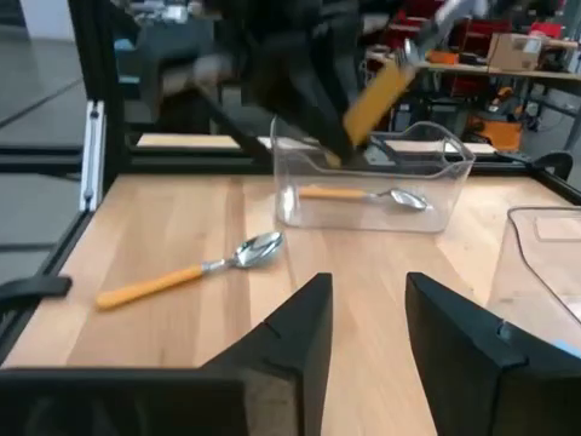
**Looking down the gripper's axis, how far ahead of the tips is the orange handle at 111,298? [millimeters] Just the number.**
203

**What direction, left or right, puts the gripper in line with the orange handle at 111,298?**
left

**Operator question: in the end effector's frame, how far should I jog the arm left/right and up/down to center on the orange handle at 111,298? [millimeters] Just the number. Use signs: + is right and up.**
-209, -134

